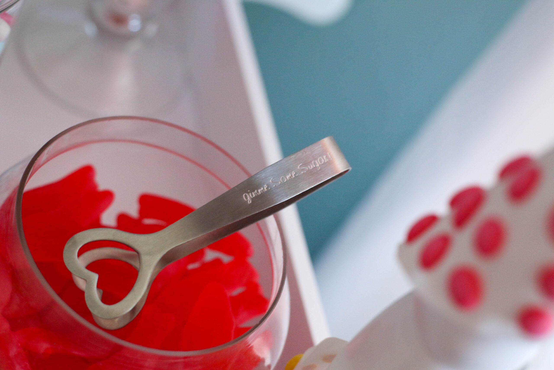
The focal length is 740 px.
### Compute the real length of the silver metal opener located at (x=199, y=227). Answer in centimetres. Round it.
11

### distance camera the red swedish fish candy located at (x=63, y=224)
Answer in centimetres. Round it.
28

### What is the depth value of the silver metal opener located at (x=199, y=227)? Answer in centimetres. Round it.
26

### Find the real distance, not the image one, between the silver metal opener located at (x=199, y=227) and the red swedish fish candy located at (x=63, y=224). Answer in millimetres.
58

